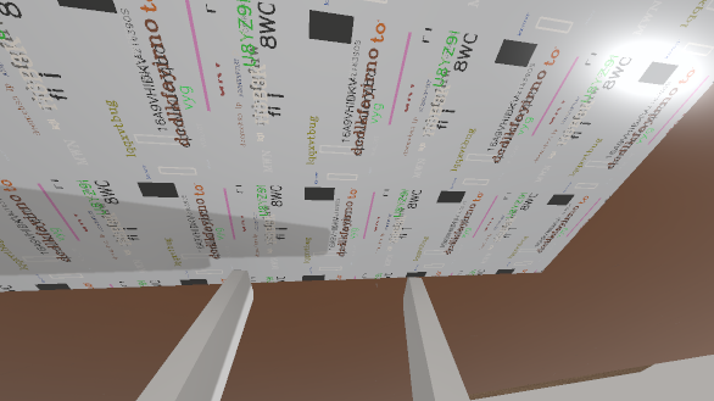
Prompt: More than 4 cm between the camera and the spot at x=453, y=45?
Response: Yes

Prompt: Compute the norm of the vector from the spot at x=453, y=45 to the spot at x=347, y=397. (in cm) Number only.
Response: 31.6

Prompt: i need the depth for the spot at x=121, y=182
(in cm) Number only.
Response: 9.3

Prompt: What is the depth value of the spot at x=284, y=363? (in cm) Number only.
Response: 20.6

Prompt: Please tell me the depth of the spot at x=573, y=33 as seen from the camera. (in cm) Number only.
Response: 8.3

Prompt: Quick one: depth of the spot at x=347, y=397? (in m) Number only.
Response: 0.279

